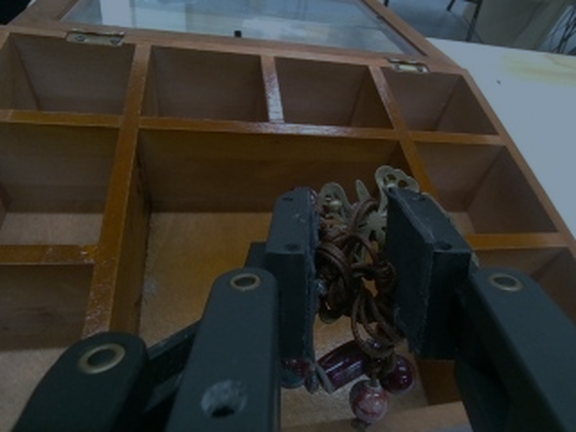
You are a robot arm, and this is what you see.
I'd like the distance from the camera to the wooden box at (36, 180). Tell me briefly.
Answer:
The camera is 18.4 centimetres from the wooden box at (36, 180).
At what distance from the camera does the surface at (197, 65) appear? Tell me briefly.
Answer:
The depth is 21.4 centimetres.
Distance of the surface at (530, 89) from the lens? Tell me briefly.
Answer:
34.8 centimetres from the camera.
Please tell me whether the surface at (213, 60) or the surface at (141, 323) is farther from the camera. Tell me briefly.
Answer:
The more distant is the surface at (213, 60).
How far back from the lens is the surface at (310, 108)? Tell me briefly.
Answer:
It's about 24.3 centimetres away.
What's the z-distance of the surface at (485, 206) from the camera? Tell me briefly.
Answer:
About 21.7 centimetres from the camera.
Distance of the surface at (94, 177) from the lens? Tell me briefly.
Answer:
Somewhere near 18.7 centimetres.
